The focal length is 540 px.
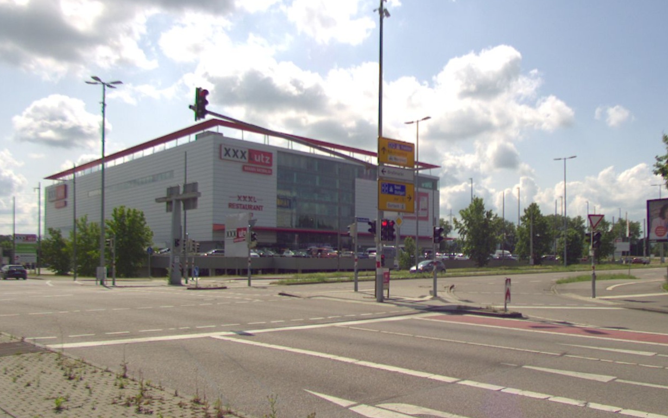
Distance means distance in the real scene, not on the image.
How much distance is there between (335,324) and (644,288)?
72.0 feet

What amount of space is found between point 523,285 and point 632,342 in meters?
23.1

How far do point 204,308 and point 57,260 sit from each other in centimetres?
7120

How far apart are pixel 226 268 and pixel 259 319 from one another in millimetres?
47919

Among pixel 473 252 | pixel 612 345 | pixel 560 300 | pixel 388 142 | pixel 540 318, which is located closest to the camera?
pixel 612 345

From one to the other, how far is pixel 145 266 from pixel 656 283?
53.3 m

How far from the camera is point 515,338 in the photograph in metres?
11.1

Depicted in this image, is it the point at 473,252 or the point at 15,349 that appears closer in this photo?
the point at 15,349

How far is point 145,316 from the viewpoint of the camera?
1514 cm

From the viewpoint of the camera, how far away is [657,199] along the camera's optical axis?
33656 millimetres

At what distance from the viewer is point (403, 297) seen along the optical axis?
77.5 feet

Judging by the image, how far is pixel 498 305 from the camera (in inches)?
787

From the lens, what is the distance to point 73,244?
7196cm

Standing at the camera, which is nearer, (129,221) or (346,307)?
(346,307)

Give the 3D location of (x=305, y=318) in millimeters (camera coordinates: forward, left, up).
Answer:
(14835, 747, -2933)

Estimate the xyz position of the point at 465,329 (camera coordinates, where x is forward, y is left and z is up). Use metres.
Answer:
(12.82, -3.22, -2.84)

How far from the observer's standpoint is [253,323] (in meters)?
13.6

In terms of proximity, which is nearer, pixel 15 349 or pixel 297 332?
pixel 15 349

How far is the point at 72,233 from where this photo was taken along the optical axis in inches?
2877

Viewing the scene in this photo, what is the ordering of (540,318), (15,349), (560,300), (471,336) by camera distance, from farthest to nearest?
(560,300) → (540,318) → (471,336) → (15,349)

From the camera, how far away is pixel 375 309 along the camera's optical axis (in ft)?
59.9

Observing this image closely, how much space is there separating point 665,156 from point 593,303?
693 cm

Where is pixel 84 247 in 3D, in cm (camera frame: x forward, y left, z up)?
(7211, 3124, -481)
